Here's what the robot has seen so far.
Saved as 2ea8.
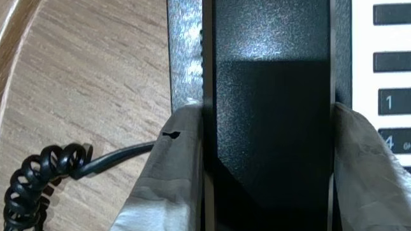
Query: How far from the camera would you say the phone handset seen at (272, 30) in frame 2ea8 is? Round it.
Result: approx. 9 cm
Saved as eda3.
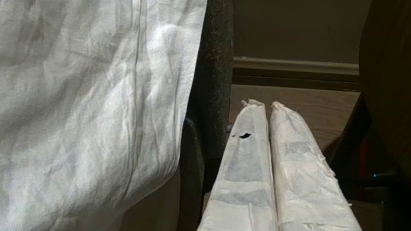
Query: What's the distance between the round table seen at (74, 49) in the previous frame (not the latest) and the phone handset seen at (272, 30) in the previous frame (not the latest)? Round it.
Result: approx. 15 cm
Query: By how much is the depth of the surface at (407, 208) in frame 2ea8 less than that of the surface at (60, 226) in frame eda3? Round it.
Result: 10 cm
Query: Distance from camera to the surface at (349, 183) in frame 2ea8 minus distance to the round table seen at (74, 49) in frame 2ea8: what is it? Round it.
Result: approx. -13 cm
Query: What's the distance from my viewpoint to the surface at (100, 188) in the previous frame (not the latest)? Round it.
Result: approx. 21 cm
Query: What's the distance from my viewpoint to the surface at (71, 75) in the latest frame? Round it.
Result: approx. 19 cm
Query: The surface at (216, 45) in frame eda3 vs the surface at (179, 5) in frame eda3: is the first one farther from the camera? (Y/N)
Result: Y
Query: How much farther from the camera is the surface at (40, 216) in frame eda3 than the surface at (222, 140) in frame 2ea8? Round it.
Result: 7 cm
